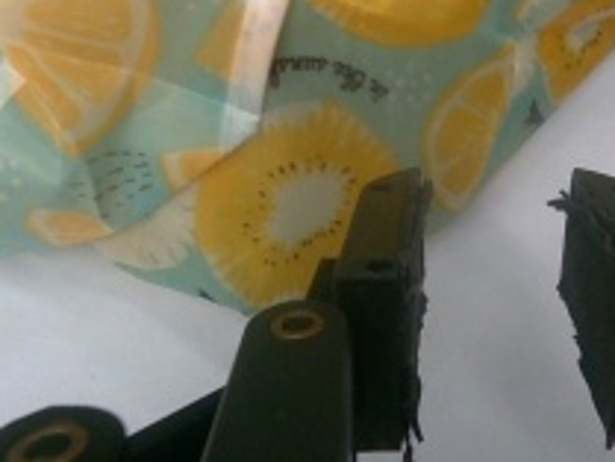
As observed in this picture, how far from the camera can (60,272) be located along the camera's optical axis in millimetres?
173

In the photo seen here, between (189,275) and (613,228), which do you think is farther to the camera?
(189,275)

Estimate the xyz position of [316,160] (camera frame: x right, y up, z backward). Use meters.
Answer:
(0.002, 0.016, -0.143)

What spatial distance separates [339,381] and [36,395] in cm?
12.1

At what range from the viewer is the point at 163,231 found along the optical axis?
14.5 centimetres

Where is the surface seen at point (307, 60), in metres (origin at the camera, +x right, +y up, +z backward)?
(0.000, 0.036, -0.136)

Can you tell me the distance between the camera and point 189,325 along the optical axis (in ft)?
0.554

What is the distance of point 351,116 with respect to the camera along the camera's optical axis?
143 mm

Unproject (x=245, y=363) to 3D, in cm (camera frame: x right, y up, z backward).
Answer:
(-0.6, -1.3, -6.8)

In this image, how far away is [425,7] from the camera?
12.9cm

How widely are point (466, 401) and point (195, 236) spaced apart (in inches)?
3.12

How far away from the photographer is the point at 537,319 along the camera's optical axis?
169 millimetres

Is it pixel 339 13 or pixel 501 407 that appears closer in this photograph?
pixel 339 13

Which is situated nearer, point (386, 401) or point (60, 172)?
point (386, 401)

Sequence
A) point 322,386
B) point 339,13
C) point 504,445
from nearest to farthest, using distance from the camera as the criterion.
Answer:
1. point 322,386
2. point 339,13
3. point 504,445

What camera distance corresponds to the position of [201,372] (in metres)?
0.166

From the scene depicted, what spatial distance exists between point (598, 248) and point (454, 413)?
8.9 cm

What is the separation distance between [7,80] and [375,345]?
0.322 feet

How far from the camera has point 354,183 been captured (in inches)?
5.87

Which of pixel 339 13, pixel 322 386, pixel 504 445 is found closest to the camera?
pixel 322 386

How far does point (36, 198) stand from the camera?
136mm

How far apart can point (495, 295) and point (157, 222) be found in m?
0.089

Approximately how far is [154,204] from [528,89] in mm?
92
